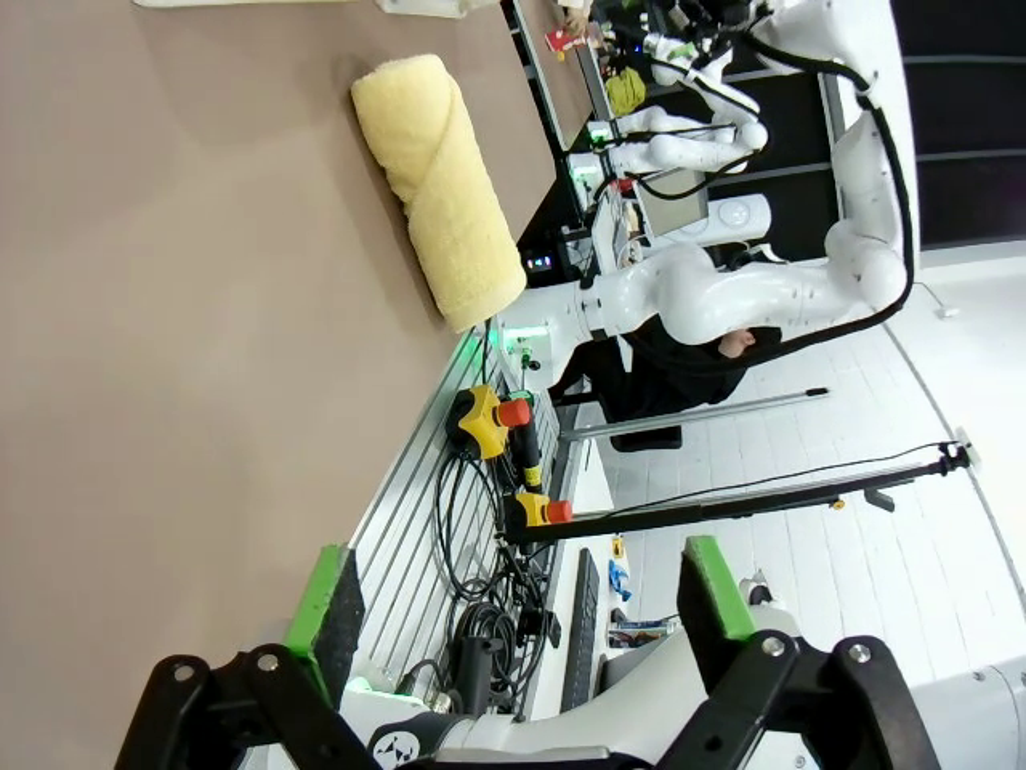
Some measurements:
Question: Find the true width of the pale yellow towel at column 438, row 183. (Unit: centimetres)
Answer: Best guess: 7 cm.

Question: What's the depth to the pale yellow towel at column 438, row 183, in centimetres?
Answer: The depth is 41 cm.

